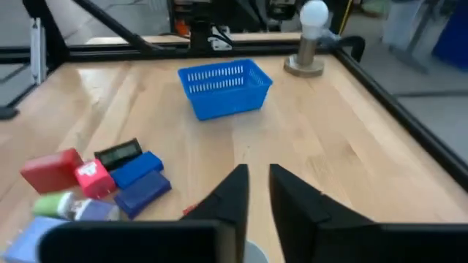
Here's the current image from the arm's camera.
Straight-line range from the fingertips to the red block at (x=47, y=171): 29.8 cm.
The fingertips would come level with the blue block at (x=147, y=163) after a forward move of 19.7 cm.
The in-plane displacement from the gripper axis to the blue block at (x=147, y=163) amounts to 13.3 cm to the left and 10.0 cm down.
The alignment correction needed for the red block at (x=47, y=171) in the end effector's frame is 23.9 cm to the left and 8.9 cm down.
